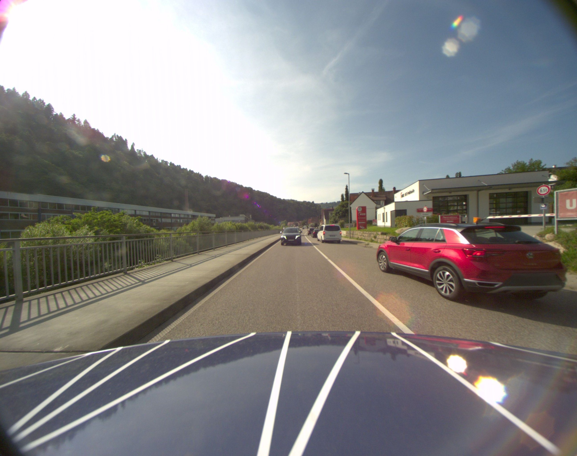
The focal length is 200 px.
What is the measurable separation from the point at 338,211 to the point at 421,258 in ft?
173

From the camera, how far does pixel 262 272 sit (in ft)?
25.7

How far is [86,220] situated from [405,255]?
135 ft

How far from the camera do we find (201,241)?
452 inches

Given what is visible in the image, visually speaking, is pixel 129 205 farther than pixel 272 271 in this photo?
Yes

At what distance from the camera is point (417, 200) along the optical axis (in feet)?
90.9

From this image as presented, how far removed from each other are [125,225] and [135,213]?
119 feet

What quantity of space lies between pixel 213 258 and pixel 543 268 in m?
10.4

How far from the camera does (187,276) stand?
6.59m

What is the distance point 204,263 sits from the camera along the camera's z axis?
347 inches

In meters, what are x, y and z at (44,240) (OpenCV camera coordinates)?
(-23.94, 0.96, 19.82)

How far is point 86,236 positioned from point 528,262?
32.4 meters

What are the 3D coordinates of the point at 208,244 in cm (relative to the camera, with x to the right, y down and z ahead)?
(-496, 89, 1237)

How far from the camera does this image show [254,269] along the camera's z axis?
837 centimetres

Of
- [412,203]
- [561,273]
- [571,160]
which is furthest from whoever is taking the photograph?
[571,160]

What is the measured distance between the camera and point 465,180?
25421 mm

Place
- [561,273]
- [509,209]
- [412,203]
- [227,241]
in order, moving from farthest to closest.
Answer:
[509,209] > [412,203] > [227,241] > [561,273]

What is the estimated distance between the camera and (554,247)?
3.40 metres

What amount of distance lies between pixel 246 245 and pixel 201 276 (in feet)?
37.4

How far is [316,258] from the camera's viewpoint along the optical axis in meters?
10.9

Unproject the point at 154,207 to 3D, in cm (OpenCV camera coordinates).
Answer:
(-4943, -827, 7408)

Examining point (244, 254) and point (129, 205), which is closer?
point (244, 254)

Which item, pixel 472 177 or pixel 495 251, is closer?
pixel 495 251
